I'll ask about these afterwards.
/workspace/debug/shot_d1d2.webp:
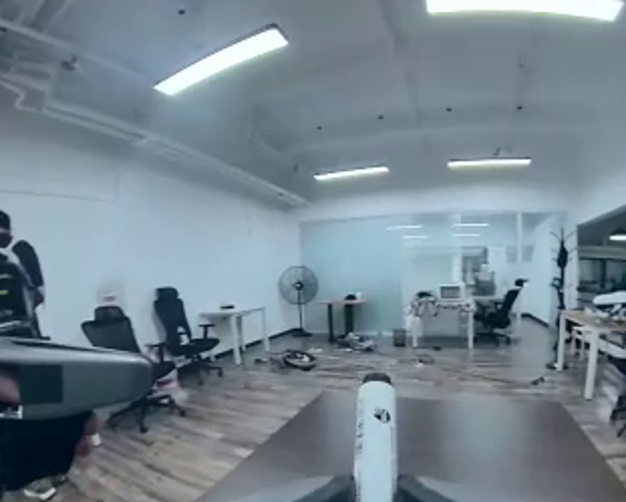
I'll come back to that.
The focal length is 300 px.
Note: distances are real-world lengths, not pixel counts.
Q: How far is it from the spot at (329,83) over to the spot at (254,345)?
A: 3.94 meters.
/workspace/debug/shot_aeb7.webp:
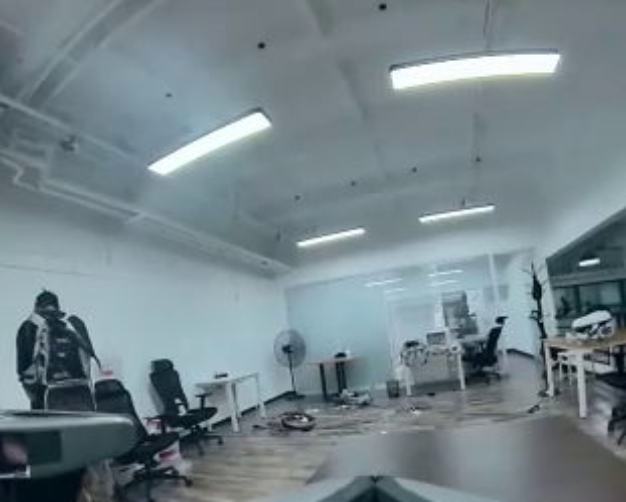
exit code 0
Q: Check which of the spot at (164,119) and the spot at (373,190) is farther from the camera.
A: The spot at (373,190).
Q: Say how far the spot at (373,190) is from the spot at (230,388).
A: 3.69 meters.
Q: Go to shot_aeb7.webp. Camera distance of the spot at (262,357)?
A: 5.23 meters.
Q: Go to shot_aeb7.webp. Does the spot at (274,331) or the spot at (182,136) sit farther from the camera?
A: The spot at (274,331).
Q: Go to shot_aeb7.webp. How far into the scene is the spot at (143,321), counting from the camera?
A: 3.47 meters.
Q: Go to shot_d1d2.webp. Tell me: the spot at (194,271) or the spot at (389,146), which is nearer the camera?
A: The spot at (194,271).
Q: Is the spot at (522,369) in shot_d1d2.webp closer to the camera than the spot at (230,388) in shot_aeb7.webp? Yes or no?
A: Yes.
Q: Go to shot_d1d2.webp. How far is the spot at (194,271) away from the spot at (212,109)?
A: 2.13 meters.
